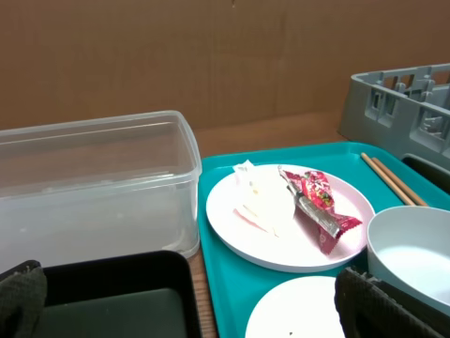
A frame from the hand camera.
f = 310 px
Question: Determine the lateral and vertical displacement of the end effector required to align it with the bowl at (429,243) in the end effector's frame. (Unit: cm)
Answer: right 23.5 centimetres and down 12.4 centimetres

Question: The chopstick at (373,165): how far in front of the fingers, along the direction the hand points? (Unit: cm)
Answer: ~33.2 centimetres

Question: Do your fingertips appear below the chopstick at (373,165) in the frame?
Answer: yes

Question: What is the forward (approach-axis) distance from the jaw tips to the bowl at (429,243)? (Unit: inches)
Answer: ~6.5 inches

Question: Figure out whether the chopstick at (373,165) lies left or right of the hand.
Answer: right

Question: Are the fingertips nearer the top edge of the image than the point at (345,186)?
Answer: no

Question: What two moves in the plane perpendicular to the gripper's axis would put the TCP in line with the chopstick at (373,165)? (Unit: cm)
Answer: right 26.7 centimetres and down 11.8 centimetres

